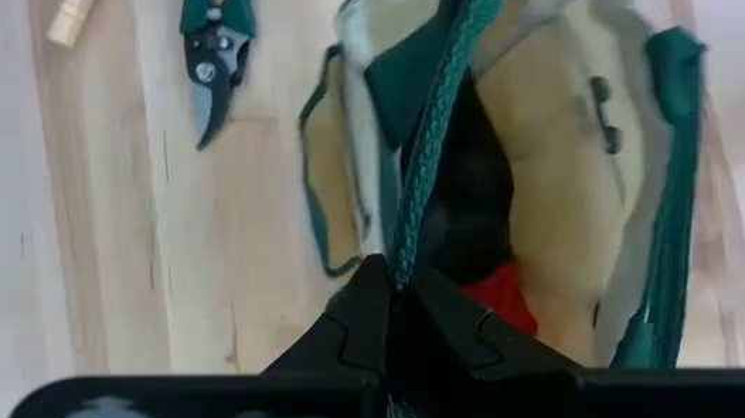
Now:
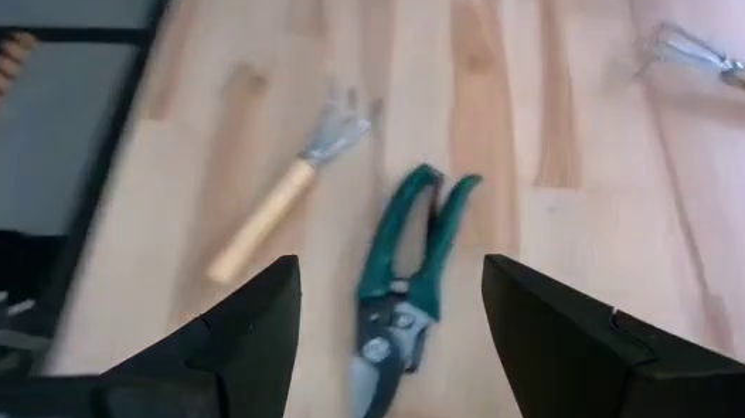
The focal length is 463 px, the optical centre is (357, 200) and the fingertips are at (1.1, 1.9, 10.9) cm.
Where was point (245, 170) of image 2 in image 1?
out of view
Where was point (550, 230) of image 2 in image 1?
out of view
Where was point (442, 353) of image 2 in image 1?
[263, 64]
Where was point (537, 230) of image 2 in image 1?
out of view
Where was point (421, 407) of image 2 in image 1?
[251, 109]
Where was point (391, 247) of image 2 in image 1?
out of view
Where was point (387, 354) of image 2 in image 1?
[214, 74]
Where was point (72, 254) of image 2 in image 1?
out of view
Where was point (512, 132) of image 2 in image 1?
out of view
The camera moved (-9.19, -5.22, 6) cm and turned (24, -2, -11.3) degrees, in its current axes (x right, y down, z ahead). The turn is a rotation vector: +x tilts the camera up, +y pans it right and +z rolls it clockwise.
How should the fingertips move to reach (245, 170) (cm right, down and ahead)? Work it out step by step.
In image 1: out of view, so can't triangulate
Estimated depth ≈ 31.3 cm
Right of the camera = (x − centre x) × depth ÷ focal length = (245 − 357) × 31.3 ÷ 463 = -7.6 cm
Down from the camera = (y − centre y) × depth ÷ focal length = (170 − 200) × 31.3 ÷ 463 = -2.0 cm
From the fingertips = (right, down, depth) − fingertips = (-7.6, -2.0, 31.3) − (1.1, 1.9, 10.9) = (-8.7, -3.9, 20.4) cm
Between the fingers? no
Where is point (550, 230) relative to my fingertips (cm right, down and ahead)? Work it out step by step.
In image 1: out of view, so can't triangulate
Estimated depth ≈ 28.3 cm
Right of the camera = (x − centre x) × depth ÷ focal length = (550 − 357) × 28.3 ÷ 463 = 11.8 cm
Down from the camera = (y − centre y) × depth ÷ focal length = (230 − 200) × 28.3 ÷ 463 = 1.8 cm
From the fingertips = (right, down, depth) − fingertips = (11.8, 1.8, 28.3) − (1.1, 1.9, 10.9) = (10.7, -0.1, 17.4) cm
Between the fingers? no
